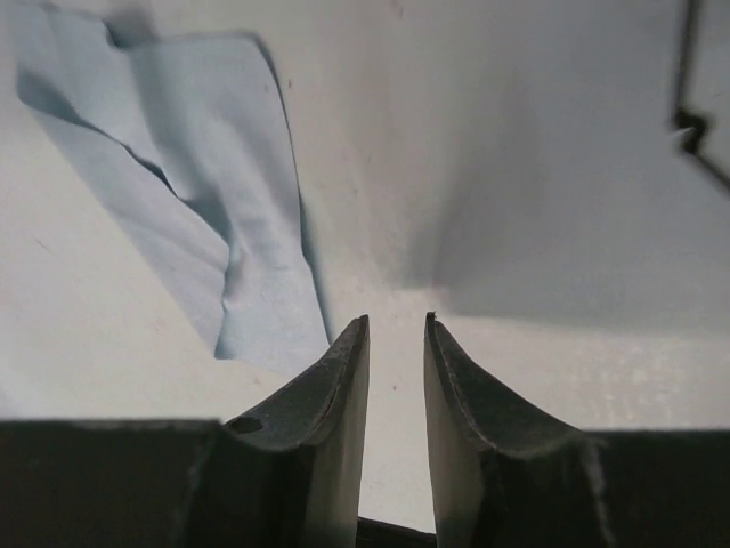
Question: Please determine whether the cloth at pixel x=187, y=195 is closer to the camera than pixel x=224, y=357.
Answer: Yep.

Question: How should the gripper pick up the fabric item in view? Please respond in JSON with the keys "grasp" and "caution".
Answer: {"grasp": "Pinch a raised fold of the fabric between the two fingers and lift slowly.", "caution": "Avoid pressing the fingertips hard against the surface beneath."}

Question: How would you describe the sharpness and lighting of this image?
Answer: The image is somewhat soft and dimly lit, with diffuse shadows across the pale surface.

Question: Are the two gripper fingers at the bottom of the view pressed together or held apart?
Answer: The two gripper fingers are held apart, with a gap between their tips.

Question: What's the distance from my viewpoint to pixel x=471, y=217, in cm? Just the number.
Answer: 13

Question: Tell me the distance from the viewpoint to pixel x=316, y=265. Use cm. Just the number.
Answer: 17

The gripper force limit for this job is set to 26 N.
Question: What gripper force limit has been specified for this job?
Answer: The specified gripper force limit is 26 N.

